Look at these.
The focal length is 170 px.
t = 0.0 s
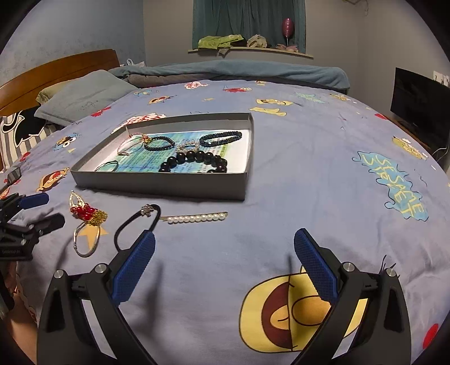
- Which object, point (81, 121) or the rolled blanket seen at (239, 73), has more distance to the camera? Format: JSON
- {"estimate": "rolled blanket seen at (239, 73)"}
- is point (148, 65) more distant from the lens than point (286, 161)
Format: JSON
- {"estimate": true}
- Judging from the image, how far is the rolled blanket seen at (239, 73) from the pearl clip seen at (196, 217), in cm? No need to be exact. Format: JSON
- {"estimate_cm": 113}
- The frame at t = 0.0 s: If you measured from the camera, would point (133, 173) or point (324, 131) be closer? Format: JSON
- {"estimate": "point (133, 173)"}
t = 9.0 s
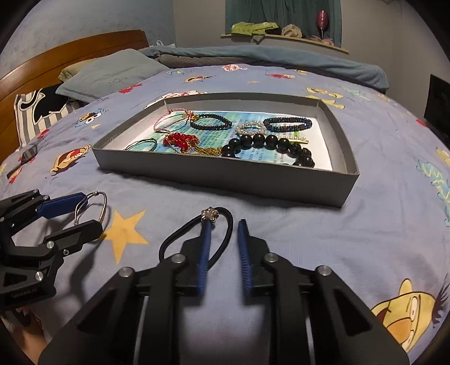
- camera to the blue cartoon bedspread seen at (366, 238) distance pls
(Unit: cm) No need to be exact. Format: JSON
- {"estimate_cm": 9}
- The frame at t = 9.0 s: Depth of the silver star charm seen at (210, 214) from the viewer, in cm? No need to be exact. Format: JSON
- {"estimate_cm": 12}
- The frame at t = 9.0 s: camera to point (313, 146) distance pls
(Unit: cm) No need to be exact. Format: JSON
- {"estimate_cm": 18}
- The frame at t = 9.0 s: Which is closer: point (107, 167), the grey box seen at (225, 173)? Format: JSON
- {"estimate": "grey box seen at (225, 173)"}
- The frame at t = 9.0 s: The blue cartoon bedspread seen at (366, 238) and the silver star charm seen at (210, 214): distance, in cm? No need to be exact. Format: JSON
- {"estimate_cm": 12}
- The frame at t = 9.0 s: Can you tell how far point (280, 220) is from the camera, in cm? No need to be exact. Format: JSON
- {"estimate_cm": 12}
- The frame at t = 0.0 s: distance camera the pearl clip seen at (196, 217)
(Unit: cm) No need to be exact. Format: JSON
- {"estimate_cm": 16}
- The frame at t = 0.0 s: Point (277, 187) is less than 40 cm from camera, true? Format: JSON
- {"estimate": true}
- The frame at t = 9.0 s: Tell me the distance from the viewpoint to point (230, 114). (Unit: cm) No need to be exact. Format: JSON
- {"estimate_cm": 27}
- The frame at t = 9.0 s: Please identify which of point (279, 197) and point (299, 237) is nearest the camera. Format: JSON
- {"estimate": "point (299, 237)"}
